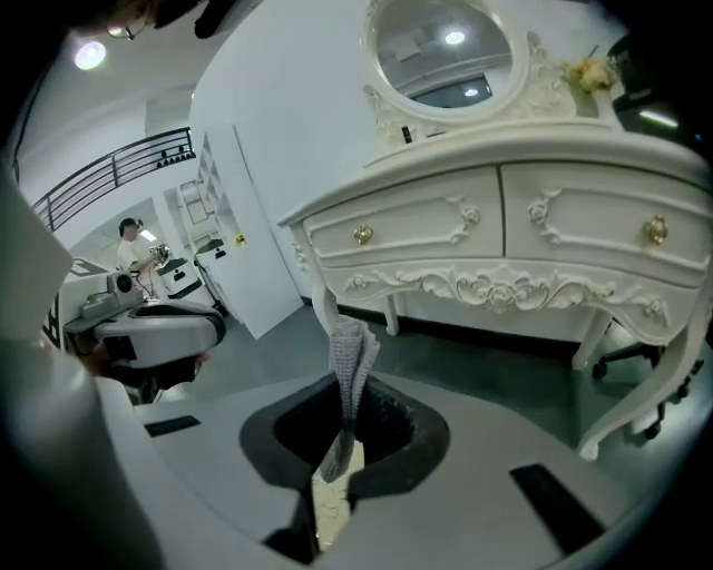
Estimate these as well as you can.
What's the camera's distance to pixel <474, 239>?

7.6 inches.

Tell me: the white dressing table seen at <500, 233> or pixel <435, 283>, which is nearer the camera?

The white dressing table seen at <500, 233>.

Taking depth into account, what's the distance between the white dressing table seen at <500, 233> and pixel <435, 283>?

4.7 inches.

